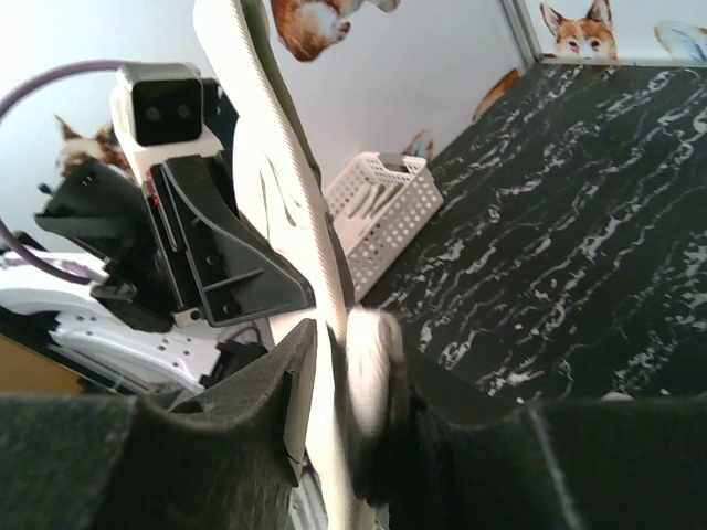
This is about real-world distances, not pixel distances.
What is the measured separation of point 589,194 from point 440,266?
218 mm

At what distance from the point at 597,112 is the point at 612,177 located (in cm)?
15.6

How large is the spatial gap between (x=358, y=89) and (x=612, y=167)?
446 millimetres

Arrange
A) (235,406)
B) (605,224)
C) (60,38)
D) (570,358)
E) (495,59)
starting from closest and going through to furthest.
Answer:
(235,406), (570,358), (605,224), (60,38), (495,59)

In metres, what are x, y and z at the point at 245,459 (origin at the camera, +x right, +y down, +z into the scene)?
(-0.013, 0.023, 0.052)

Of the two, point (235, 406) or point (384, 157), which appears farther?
point (384, 157)

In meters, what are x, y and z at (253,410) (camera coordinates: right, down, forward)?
(-0.016, 0.023, 0.070)

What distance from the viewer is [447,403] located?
0.075 meters

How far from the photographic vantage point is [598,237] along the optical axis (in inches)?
20.23

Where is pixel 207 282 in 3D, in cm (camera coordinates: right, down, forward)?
(-8.3, 0.7, 24.4)

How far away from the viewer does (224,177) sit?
0.254 metres

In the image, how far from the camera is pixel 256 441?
0.058m

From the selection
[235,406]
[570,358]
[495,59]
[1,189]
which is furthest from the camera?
[495,59]

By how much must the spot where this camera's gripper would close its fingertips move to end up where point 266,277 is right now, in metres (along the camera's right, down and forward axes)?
(-0.042, -0.016, 0.070)

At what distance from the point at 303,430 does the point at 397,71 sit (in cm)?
81.5

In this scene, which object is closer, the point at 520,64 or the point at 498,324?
the point at 498,324

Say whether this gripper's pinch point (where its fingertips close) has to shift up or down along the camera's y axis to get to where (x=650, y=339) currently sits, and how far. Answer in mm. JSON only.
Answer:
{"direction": "down", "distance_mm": 47}

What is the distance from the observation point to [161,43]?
0.636m

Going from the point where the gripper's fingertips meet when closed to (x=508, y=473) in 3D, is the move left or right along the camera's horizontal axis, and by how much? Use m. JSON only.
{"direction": "right", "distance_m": 0.016}

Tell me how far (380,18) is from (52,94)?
53.2 cm

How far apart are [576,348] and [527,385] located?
0.064 m

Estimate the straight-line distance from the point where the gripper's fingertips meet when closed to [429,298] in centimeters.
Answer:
47.7

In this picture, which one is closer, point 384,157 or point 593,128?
point 593,128

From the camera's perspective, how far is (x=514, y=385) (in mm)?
460

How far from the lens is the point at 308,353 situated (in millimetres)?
119

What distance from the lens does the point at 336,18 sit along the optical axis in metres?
0.721

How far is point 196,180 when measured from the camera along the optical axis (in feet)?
0.790
